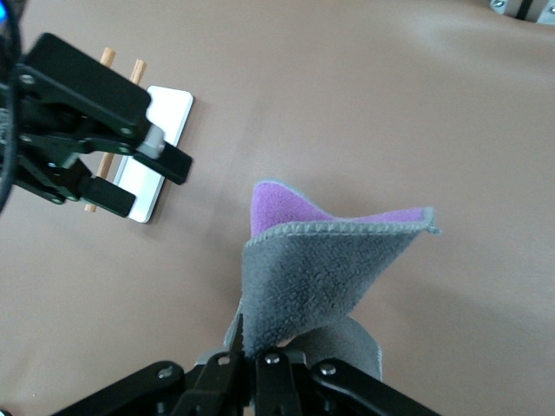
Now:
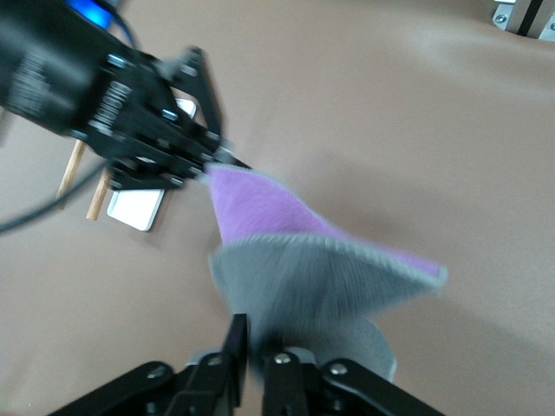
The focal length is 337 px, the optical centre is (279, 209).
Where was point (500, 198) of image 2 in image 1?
[498, 185]
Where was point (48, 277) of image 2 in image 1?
[48, 270]
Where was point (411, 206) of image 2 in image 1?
[408, 194]
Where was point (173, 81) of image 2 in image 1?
moved
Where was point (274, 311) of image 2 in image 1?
moved
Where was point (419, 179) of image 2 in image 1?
[416, 167]
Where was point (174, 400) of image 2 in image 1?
on the gripper
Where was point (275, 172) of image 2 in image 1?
[272, 161]
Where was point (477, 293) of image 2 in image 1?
[474, 279]
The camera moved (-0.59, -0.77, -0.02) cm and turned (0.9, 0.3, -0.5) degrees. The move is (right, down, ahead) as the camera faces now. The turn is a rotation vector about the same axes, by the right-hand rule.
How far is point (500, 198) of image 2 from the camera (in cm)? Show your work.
Match in image 1: (498, 185)
Lens distortion: small
Corrected for the turn = (498, 185) rotated by (-0.9, -0.3, 0.5) degrees = (495, 192)
Shift in y = 192 - 198 = -6 px, too small to triangulate
Depth: about 38.1 cm
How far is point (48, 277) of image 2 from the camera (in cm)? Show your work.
Match in image 1: (48, 270)
Lens distortion: small
Corrected for the turn = (48, 270) rotated by (-0.9, -0.3, 0.5) degrees = (44, 274)
Shift in x = 44 - 48 = -4 px, too small to triangulate
Depth: about 62.6 cm
